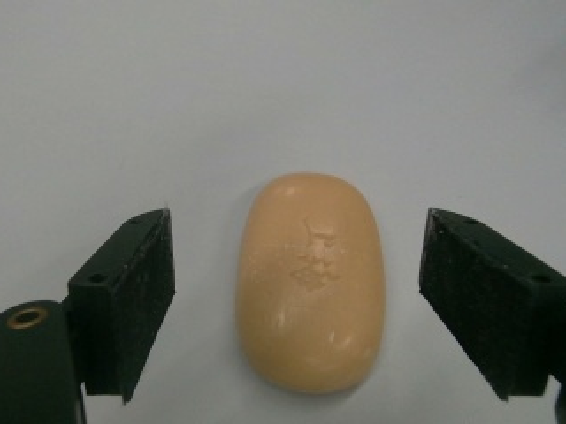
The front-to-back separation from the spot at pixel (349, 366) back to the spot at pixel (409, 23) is 14 centimetres.
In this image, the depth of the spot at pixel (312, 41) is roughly 26 centimetres.
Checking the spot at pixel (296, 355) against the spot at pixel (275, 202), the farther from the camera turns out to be the spot at pixel (275, 202).
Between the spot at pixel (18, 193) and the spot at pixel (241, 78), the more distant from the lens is the spot at pixel (241, 78).
